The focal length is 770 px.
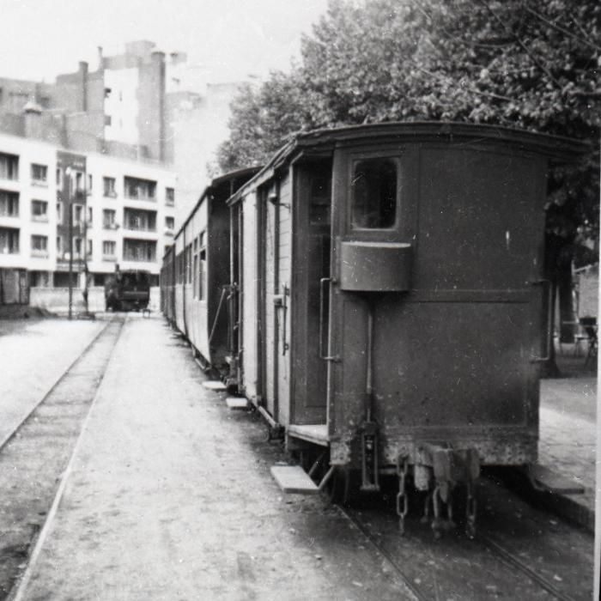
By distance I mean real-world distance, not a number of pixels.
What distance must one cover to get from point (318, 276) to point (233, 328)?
4605 mm

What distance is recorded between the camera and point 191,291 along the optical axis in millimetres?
16750

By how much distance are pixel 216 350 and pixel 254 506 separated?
20.5 feet

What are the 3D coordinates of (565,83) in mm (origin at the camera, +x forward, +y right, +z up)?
(9164, 3154, 2581)

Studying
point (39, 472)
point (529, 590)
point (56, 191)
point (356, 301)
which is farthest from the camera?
point (56, 191)

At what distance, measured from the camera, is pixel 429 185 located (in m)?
5.44

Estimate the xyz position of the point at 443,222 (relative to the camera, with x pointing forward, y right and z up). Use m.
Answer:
(5.46, 1.01, 0.55)

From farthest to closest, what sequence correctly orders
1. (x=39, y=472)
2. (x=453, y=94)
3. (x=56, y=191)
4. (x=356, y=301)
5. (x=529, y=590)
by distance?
(x=56, y=191) > (x=453, y=94) > (x=39, y=472) > (x=356, y=301) > (x=529, y=590)

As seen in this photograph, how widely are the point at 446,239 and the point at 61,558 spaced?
3.41 meters

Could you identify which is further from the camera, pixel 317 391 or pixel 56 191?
pixel 56 191

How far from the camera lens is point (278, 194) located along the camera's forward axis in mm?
6703

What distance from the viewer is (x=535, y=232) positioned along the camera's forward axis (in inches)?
220

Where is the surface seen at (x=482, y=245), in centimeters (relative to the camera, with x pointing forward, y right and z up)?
(550, 130, 39)

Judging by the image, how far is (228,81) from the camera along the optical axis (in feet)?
123

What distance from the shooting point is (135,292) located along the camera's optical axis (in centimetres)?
4478

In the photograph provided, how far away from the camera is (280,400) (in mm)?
6812

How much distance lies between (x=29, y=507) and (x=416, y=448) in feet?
10.9

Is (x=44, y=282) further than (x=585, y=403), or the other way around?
(x=44, y=282)

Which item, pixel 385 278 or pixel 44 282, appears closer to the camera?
pixel 385 278

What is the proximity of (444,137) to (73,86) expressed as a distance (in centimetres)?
5221

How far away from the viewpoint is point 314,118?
15.3 meters

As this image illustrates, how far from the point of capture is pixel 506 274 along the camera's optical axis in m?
5.55

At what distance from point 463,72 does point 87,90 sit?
153 feet
